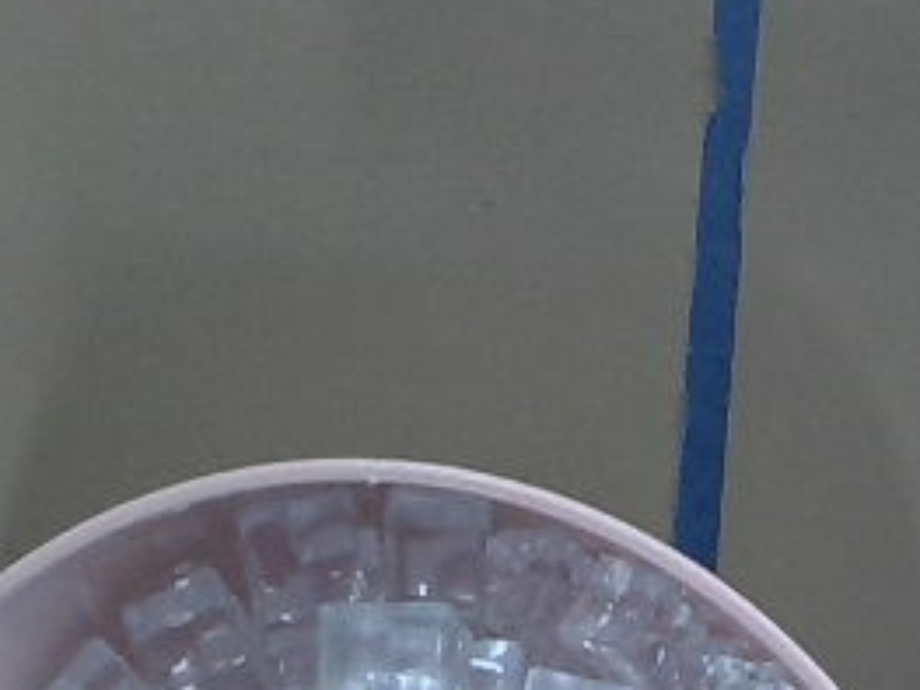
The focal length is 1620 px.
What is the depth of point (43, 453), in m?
0.365
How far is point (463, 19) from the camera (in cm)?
36.2
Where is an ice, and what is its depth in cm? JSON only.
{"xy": [397, 660], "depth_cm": 28.6}
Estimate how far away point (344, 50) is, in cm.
36.4
